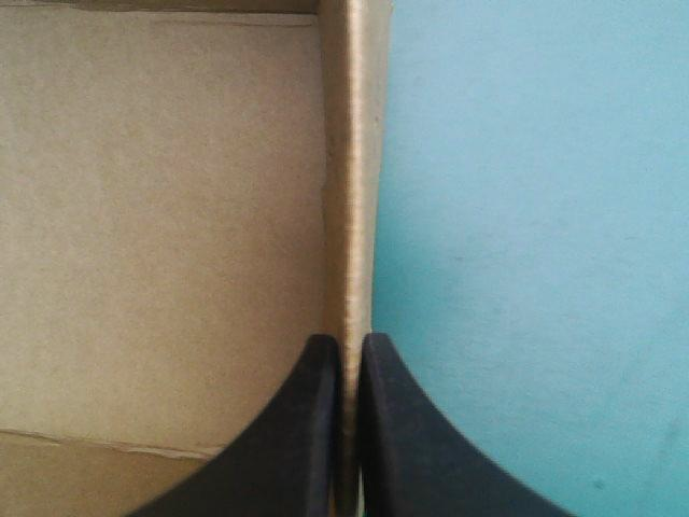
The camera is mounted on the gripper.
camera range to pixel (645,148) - 22.1 cm
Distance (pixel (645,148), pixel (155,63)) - 20.1 cm
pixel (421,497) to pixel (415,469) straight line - 0.7 cm
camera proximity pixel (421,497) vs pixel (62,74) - pixel (421,497)
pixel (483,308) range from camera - 23.1 cm
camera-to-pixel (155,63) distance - 21.2 cm
